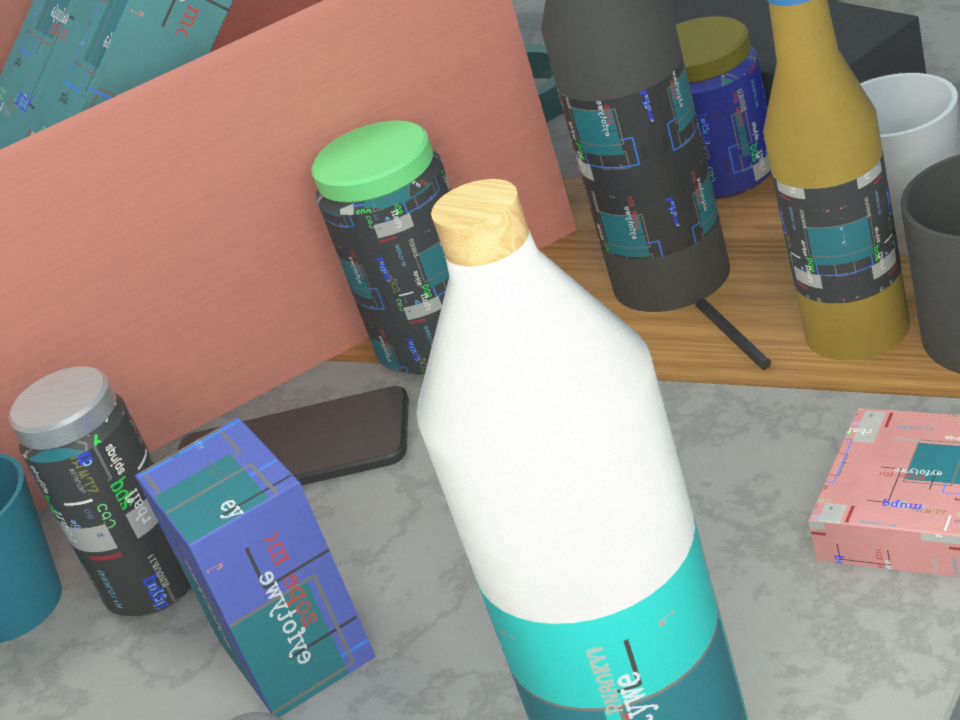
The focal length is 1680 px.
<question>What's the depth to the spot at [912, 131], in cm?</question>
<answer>95.6cm</answer>
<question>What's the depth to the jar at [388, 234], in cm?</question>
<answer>99.1cm</answer>
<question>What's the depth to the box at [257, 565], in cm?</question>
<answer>80.1cm</answer>
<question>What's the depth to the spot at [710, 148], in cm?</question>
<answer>110.1cm</answer>
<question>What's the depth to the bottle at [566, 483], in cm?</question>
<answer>57.9cm</answer>
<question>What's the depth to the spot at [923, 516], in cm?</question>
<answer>79.3cm</answer>
